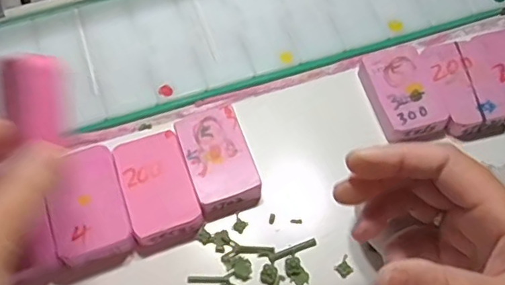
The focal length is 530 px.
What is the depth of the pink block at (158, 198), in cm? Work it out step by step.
Opposite edges: (137, 139), (172, 243)
Real size ≈ 7.4 cm
Size in the image = √((172 − 137)² + (243 − 139)²) = 110 px
Depth = focal length × real size / size in the image = 530 × 7.4 / 110 = 35.7 cm
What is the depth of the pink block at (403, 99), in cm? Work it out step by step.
Opposite edges: (383, 50), (422, 138)
Real size ≈ 7.0 cm
Size in the image = √((422 − 383)² + (138 − 50)²) = 96 px
Depth = focal length × real size / size in the image = 530 × 7.0 / 96 = 38.6 cm
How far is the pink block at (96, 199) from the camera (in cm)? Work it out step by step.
Opposite edges: (72, 153), (100, 258)
Real size ≈ 7.1 cm
Size in the image = √((100 − 72)² + (258 − 153)²) = 109 px
Depth = focal length × real size / size in the image = 530 × 7.1 / 109 = 34.5 cm
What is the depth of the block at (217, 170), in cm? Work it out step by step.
Opposite edges: (202, 111), (236, 212)
Real size ≈ 7.3 cm
Size in the image = √((236 − 202)² + (212 − 111)²) = 107 px
Depth = focal length × real size / size in the image = 530 × 7.3 / 107 = 36.2 cm
